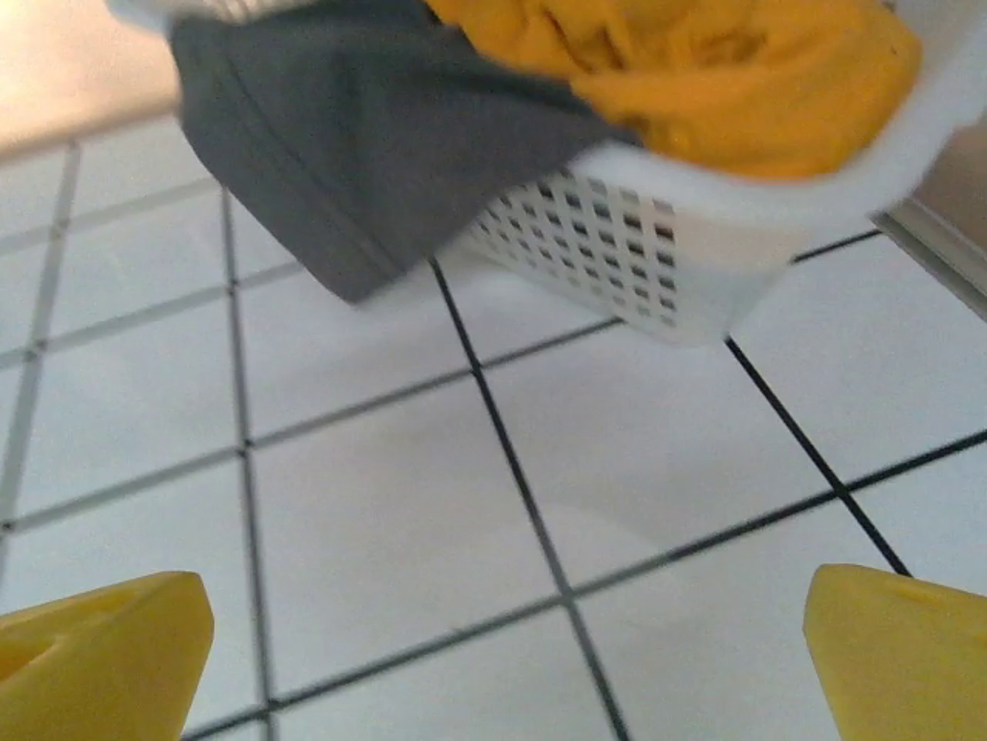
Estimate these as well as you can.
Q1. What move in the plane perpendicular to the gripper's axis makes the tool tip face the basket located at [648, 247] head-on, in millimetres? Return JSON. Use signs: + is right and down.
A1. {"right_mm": 46, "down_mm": -24}

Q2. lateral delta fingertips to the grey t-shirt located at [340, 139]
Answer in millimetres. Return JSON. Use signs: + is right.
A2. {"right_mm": -45}

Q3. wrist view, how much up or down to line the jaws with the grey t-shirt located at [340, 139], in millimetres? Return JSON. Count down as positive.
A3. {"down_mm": -56}

